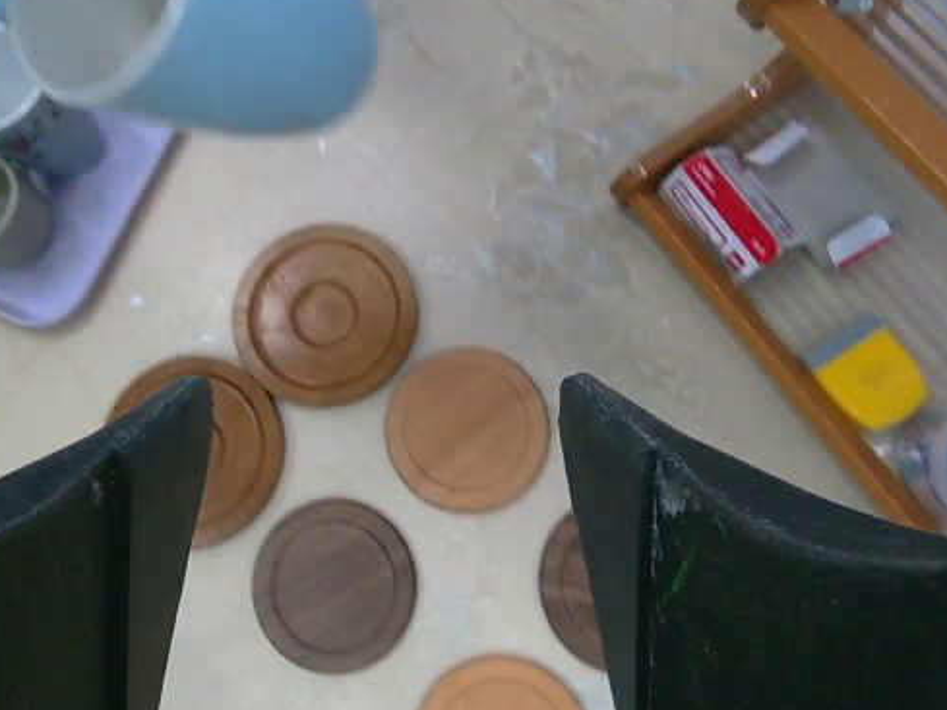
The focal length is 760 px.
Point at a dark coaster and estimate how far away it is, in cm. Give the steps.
Position in the image: (332, 573)
Endpoints: (335, 500), (335, 672)
Apparent span = 672 - 500 = 172 px
Physical span ≈ 8.9 cm
Distance from the camera = focal length * physical span / apparent span = 760 * 8.9 / 172 = 39.3 cm
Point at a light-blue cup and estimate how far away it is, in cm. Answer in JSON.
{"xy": [215, 18], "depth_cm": 20.0}
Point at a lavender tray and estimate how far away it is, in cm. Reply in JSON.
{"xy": [95, 202], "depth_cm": 49.3}
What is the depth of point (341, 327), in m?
0.445
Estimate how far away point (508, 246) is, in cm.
45.1
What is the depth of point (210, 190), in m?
0.487
